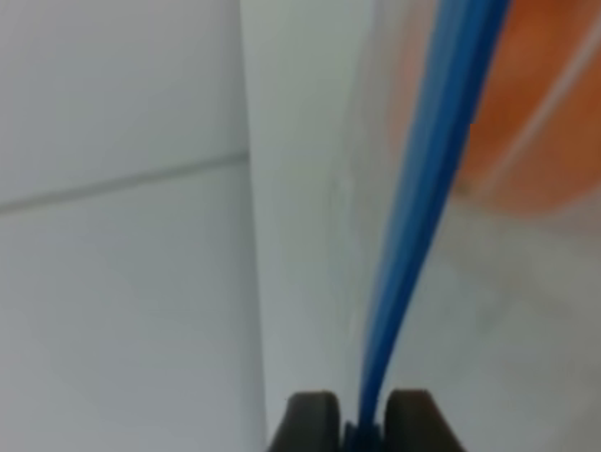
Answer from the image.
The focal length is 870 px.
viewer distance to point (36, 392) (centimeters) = 54.5
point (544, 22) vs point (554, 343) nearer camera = point (544, 22)
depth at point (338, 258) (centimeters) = 47.2
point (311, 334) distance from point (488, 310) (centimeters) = 18.7
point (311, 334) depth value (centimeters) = 53.5
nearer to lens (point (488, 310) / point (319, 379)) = point (488, 310)
